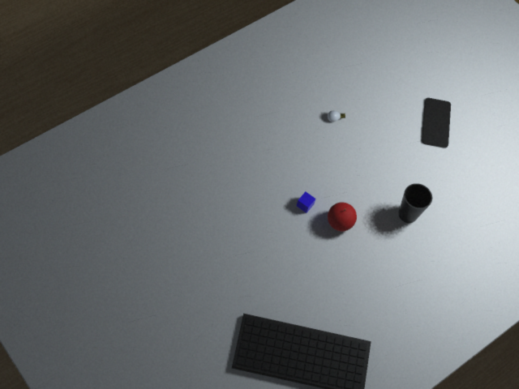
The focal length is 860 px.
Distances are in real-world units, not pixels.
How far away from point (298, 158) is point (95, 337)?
2.230 ft

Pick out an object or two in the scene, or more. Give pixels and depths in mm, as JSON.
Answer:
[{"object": "phone", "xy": [436, 122], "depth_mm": 2275}, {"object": "keyboard", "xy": [301, 354], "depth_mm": 1937}]

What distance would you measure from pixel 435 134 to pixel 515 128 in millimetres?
229

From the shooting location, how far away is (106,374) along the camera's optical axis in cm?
189.2

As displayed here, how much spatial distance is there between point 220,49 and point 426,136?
1.972 feet

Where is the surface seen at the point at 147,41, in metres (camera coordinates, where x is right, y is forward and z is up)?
(-0.408, 3.111, 0.555)

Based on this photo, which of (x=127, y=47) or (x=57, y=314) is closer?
(x=57, y=314)

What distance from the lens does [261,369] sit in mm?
1915

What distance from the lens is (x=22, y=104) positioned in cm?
293.8

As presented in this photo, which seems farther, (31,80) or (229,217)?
(31,80)

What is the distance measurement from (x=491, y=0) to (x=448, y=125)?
1.570 feet

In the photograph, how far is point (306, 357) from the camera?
193.7 cm

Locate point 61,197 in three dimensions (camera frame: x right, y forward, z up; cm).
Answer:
(-48.2, 207.9, -0.7)

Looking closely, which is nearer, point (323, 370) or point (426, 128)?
point (323, 370)

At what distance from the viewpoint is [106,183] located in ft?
6.92

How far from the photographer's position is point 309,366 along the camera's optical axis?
192.5 cm

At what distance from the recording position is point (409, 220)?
2116 mm

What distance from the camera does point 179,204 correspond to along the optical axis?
6.891 ft
